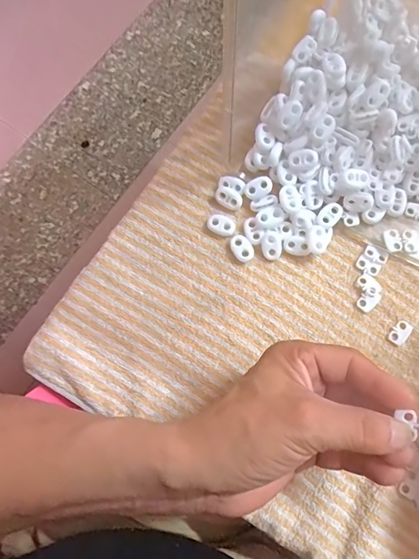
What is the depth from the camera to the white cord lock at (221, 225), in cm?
32.8
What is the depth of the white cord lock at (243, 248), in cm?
32.4
